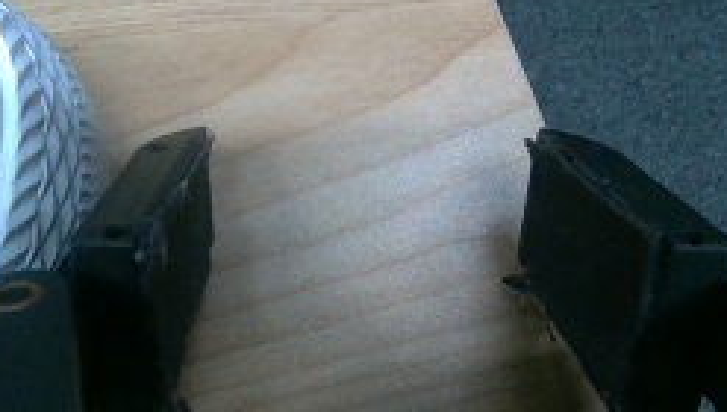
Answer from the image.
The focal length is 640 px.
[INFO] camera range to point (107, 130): 12 centimetres.
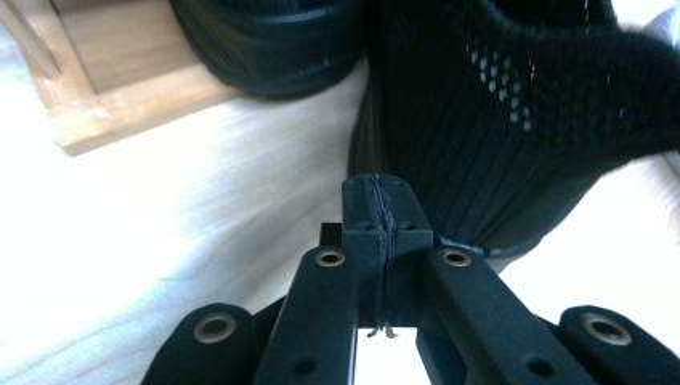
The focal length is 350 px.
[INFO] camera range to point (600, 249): 19 centimetres.
